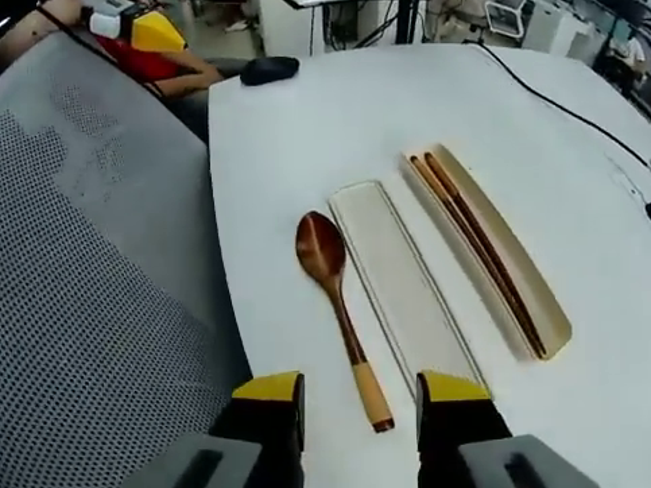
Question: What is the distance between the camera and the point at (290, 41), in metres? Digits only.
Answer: 1.738

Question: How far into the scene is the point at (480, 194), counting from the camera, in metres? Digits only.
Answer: 0.240

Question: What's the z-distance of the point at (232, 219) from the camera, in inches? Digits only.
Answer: 10.9

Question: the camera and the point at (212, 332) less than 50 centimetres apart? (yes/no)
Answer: yes

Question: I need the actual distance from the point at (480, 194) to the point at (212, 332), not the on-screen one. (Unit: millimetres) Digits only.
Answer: 279

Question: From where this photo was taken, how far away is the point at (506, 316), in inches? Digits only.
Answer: 7.8

